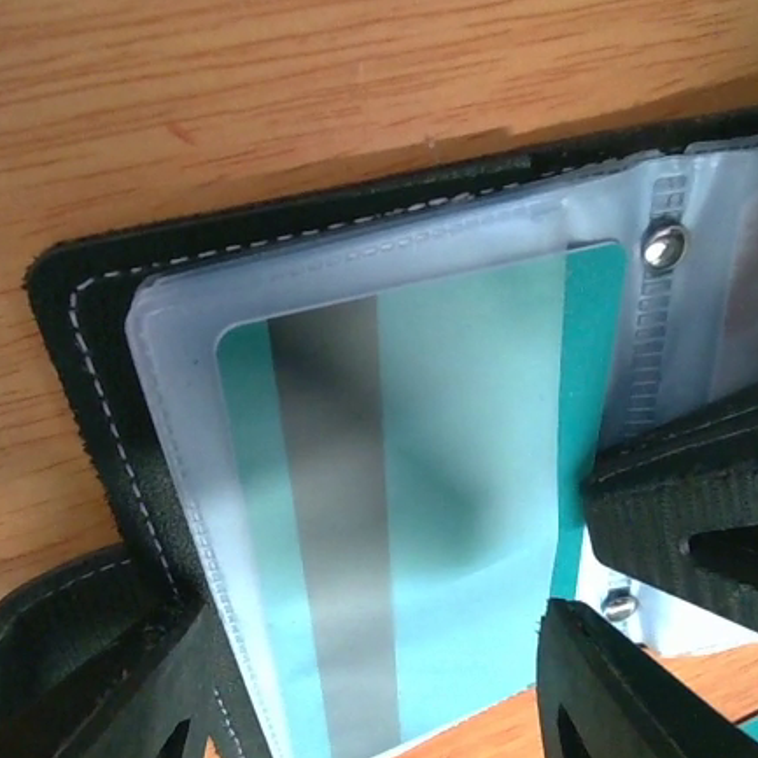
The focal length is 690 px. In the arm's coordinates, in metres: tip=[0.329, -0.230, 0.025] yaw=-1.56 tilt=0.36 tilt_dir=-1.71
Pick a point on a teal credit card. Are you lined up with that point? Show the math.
Teal credit card: pixel (414, 424)
Where the gripper would land: (360, 604)
Error right in the image: about 0.007 m
Error up in the image: about 0.029 m
Image right, in the arm's axes = (cos(yaw), sin(yaw)) = (cos(-1.56), sin(-1.56)) = (0.011, -1.000)
Image up, in the arm's axes = (-sin(yaw), cos(yaw)) = (1.000, 0.011)
Move = error right * image right + error up * image up = 0.007 * (0.011, -1.000) + 0.029 * (1.000, 0.011) = (0.029, -0.007) m
New position = tip + move = (0.329, -0.230) + (0.029, -0.007) = (0.358, -0.237) m
Length of the move = sqrt(0.029^2 + (-0.007)^2) = 0.030 m
Lined up (within 0.02 m)? 0.030 >= 0.02, so no
